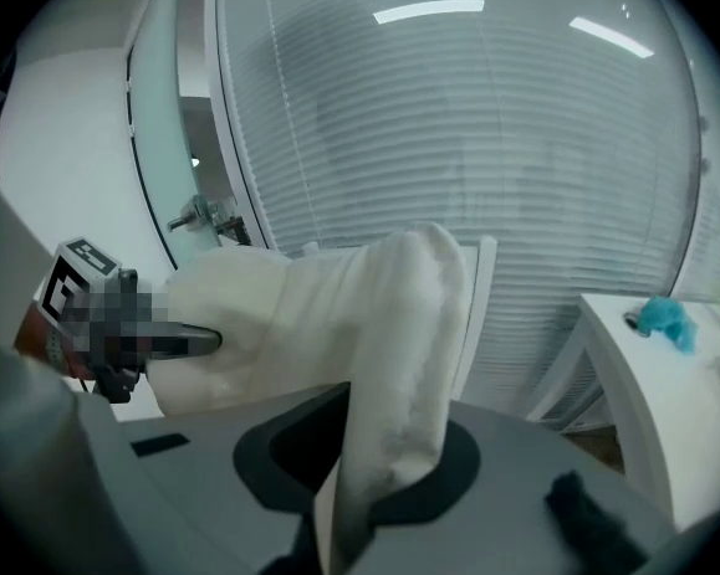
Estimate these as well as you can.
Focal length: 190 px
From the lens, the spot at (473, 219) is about 11.6 inches away.
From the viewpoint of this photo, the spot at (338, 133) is 11.7 inches away.
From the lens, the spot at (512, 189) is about 9.5 inches away.
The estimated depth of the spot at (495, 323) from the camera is 15.3 inches.
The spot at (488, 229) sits 11.6 inches from the camera.
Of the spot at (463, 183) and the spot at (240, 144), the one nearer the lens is the spot at (463, 183).
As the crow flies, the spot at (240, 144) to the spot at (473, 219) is 21.8 inches.
